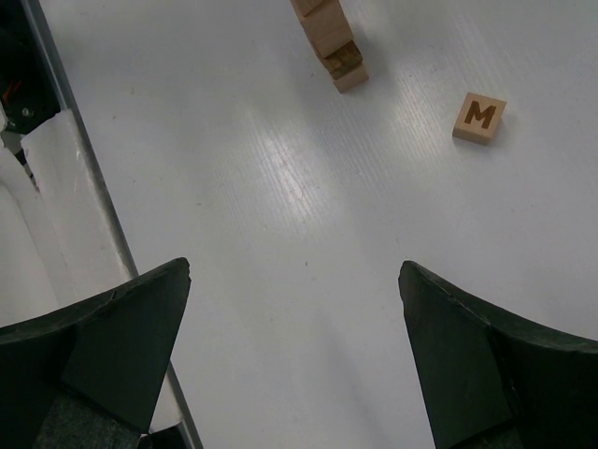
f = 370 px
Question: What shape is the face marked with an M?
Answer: It is roughly square.

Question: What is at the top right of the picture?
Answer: It is a small wooden block with a letter on it.

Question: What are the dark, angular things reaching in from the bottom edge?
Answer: They are the fingers of the gripper.

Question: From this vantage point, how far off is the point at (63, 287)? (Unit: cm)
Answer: approximately 46.4 centimetres

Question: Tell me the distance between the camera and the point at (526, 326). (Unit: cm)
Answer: approximately 8.2 centimetres

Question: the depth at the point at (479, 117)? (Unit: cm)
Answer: approximately 28.3 centimetres

